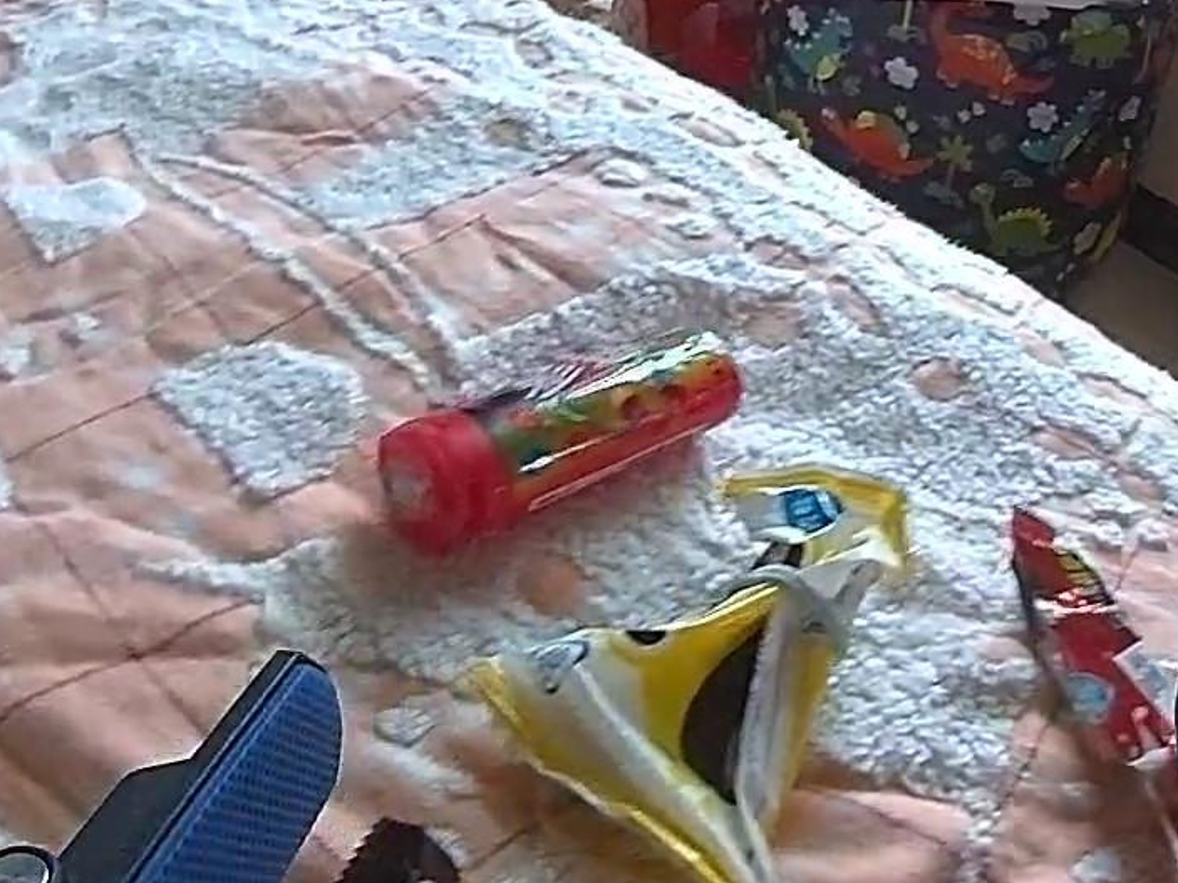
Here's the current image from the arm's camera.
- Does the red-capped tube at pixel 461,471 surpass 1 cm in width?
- yes
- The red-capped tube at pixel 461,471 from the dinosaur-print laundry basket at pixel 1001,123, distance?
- The distance is about 98.3 cm.
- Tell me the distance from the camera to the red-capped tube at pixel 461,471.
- Roughly 21.6 cm from the viewpoint.
